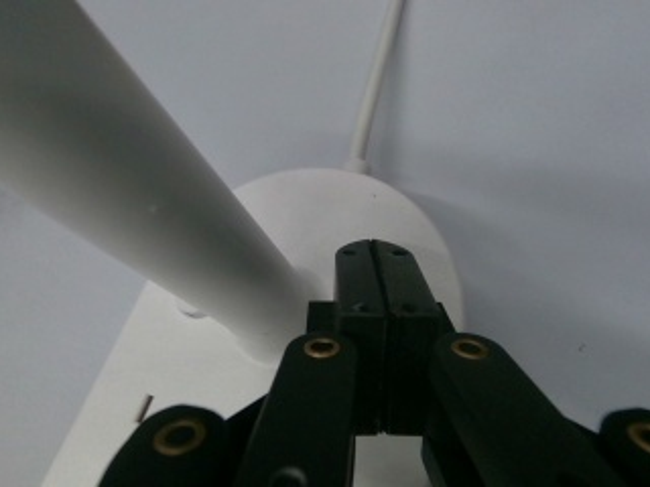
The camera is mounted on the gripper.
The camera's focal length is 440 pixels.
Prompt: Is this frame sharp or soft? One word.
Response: Soft

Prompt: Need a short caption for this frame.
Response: Black gripper over a white base and tube

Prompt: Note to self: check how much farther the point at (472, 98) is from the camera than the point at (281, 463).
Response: The point at (472, 98) is more remote from the camera than the point at (281, 463) by 12.8 cm.

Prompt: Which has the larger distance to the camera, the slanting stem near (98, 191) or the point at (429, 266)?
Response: Looking at the slanting stem near (98, 191) and the point at (429, 266), the one further back is the point at (429, 266).

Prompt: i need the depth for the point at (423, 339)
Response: The estimated depth of the point at (423, 339) from the camera is 7.2 cm.

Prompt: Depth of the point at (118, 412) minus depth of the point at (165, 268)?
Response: The depth of the point at (118, 412) exceeds that of the point at (165, 268) by 5.0 cm.

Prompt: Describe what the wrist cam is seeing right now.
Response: A black two-finger gripper with brass-coloured pivots points at a white object with a rounded base and a thick tube slanting up to the left. A thin white cord runs from the back of the base across a pale, plain surface. A small metallic piece lies at the lower left.

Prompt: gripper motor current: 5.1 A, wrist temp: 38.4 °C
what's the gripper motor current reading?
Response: The gripper motor current is 5.1 A.

